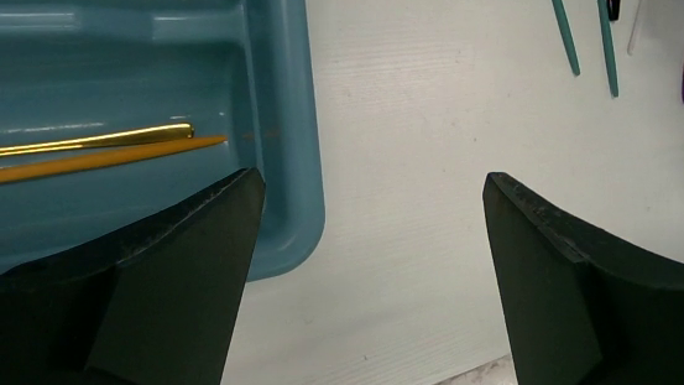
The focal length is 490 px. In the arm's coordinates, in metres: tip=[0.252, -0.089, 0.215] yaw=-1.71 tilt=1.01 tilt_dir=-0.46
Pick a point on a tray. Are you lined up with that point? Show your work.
Tray: pixel (108, 50)
Spot straight below the gripper: (280, 167)
Gap right in the image ≈ -0.083 m
Gap up in the image ≈ 0.060 m
Image right, in the arm's axes = (cos(yaw), sin(yaw)) = (cos(-1.71), sin(-1.71)) = (-0.139, -0.990)
Image up, in the arm's axes = (-sin(yaw), cos(yaw)) = (0.990, -0.139)
Move = gap right × image right + gap up × image up = -0.083 × (-0.139, -0.990) + 0.060 × (0.990, -0.139) = (0.071, 0.074) m
New position = tip + move = (0.252, -0.089) + (0.071, 0.074) = (0.323, -0.015) m
Distance to move = √(0.071² + 0.074²) = 0.103 m
Lined up (within 0.02 m)? 0.103 ≥ 0.02, so no
